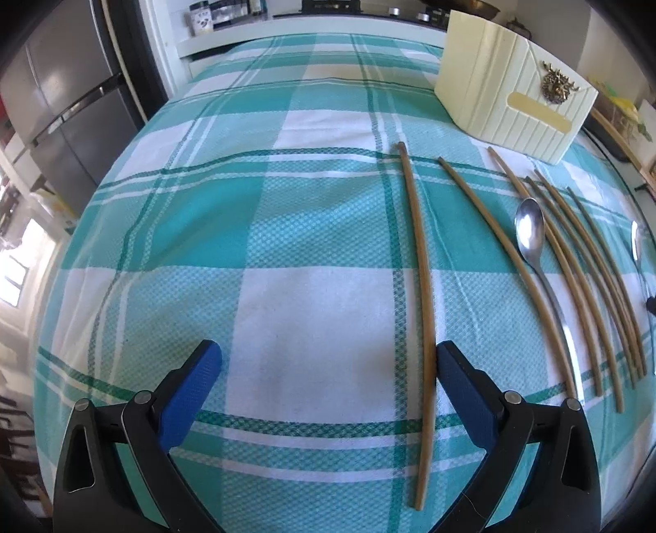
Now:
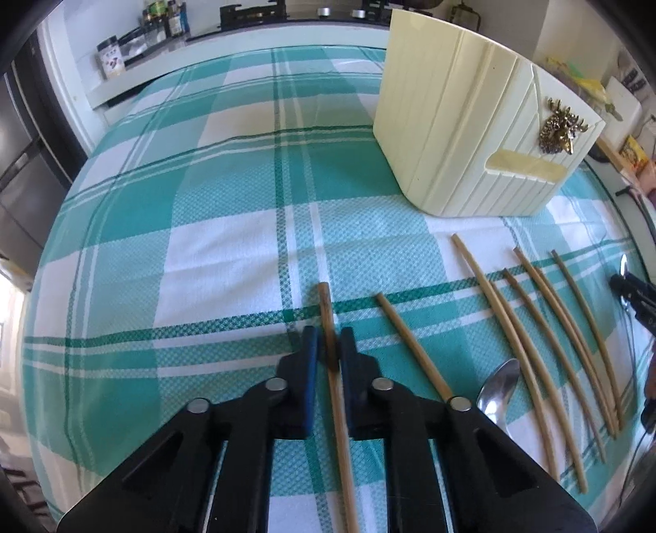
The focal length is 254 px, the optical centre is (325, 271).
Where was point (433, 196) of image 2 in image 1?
[474, 123]
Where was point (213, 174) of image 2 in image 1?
[320, 91]
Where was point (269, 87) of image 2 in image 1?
[354, 57]
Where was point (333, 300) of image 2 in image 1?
[409, 154]
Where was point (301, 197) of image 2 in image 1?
[386, 110]
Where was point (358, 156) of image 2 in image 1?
[423, 101]
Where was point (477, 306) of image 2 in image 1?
[508, 187]
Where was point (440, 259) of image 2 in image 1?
[479, 156]
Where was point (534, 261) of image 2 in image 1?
[552, 185]
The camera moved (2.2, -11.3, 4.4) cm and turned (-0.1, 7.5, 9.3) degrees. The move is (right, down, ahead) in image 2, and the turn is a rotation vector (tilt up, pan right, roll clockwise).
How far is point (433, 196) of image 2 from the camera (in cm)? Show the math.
In image 1: (474, 123)
Lens distortion: too large to triangulate
Depth by eye ≈ 14.9 cm
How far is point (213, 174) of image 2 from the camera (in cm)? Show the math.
In image 1: (320, 91)
Lens distortion: too large to triangulate
Depth by eye ≈ 17.6 cm
